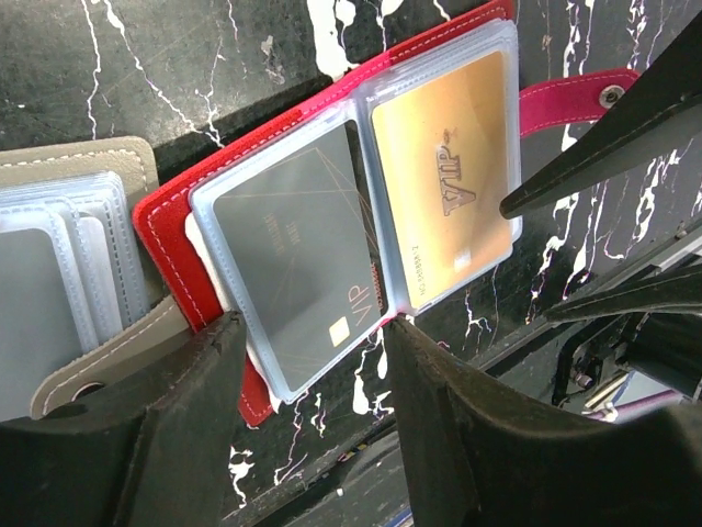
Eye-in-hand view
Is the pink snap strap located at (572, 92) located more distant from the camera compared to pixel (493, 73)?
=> yes
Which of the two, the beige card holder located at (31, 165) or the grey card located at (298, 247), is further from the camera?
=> Probably the grey card.
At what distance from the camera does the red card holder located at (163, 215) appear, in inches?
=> The camera is 4.6 inches from the red card holder located at (163, 215).
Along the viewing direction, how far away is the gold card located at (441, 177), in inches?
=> Roughly 6.8 inches.
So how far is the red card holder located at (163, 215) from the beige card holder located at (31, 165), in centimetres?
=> Estimated: 3.2 centimetres.
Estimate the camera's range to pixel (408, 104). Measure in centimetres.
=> The depth is 14.9 centimetres.
